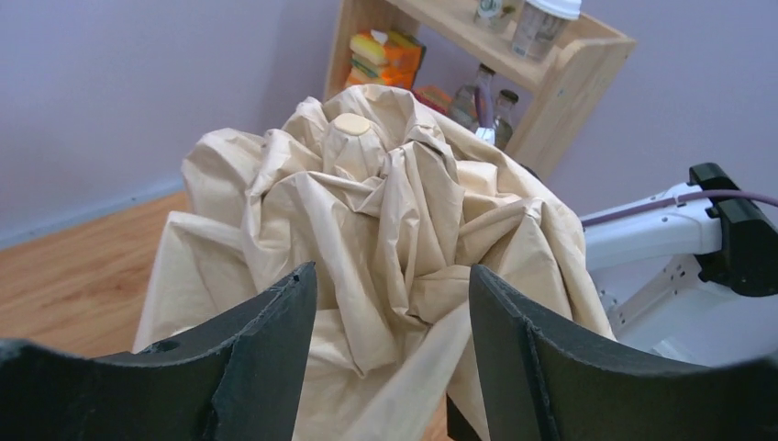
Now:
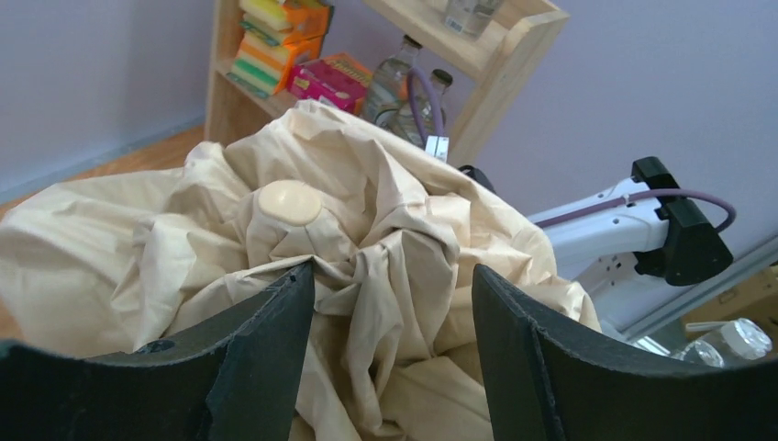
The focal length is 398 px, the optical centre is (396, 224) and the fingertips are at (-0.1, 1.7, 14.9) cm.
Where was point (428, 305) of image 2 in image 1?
[440, 214]
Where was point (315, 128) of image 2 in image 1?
[378, 92]
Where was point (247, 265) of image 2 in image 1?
[322, 173]
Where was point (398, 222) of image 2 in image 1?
[412, 136]
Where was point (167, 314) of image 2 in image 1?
[268, 181]
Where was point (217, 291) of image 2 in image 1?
[297, 181]
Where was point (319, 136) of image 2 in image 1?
[381, 97]
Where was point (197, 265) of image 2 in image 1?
[291, 159]
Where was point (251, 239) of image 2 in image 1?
[327, 147]
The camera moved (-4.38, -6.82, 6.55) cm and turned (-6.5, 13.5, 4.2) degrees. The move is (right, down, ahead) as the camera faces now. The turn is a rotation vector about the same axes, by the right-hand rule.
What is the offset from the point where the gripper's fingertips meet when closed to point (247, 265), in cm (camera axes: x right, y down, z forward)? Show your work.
Same point in image 1: (322, 173)
Lens distortion: small
Without the rotation = (322, 173) rotated by (6.5, -13.5, -4.2) degrees = (210, 130)
Parallax in y = 130 - 265 = -135 px
Pixels from centre = 130 - 224 = -94 px
Depth = (focal length * move down - pixels from centre * move ahead) / parallax = (398 * (-6.82) - (-94) * 6.55) / (-135) = (-2714.36 - (-615.7)) / (-135) = -2098.66 / (-135) = 15.5 cm
Right of the camera = (x - centre x) * depth / focal length = (247 - 396) * 15.5 / 398 = -5.8 cm
Down from the camera = (y - centre y) * depth / focal length = (265 - 224) * 15.5 / 398 = 1.6 cm
Offset = (right, down, depth) - fingertips = (-5.8, 1.6, 15.5) - (-0.1, 1.7, 14.9) = (-5.7, -0.1, 0.6) cm
Between the fingers? no
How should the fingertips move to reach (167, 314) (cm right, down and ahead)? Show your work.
Same point in image 1: (268, 181)
Lens distortion: small
Without the rotation = (268, 181) rotated by (6.5, -13.5, -4.2) degrees = (145, 141)
Parallax in y = 141 - 314 = -173 px
Pixels from centre = 141 - 224 = -83 px
Depth = (focal length * move down - pixels from centre * move ahead) / parallax = (398 * (-6.82) - (-83) * 6.55) / (-173) = (-2714.36 - (-543.65)) / (-173) = -2170.71 / (-173) = 12.5 cm
Right of the camera = (x - centre x) * depth / focal length = (167 - 396) * 12.5 / 398 = -7.2 cm
Down from the camera = (y - centre y) * depth / focal length = (314 - 224) * 12.5 / 398 = 2.8 cm
Offset = (right, down, depth) - fingertips = (-7.2, 2.8, 12.5) - (-0.1, 1.7, 14.9) = (-7.1, 1.1, -2.4) cm
Between the fingers? no
